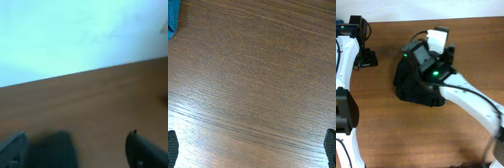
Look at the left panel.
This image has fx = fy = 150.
If the gripper moves 40 cm in the direction it points, is it still short of the dark cloth at pixel 53,149, or not? Answer: No.
pointing at the dark cloth at pixel 53,149: required horizontal and vertical move
Give it in centimetres. Answer: Left: 5.4 cm, down: 20.9 cm.
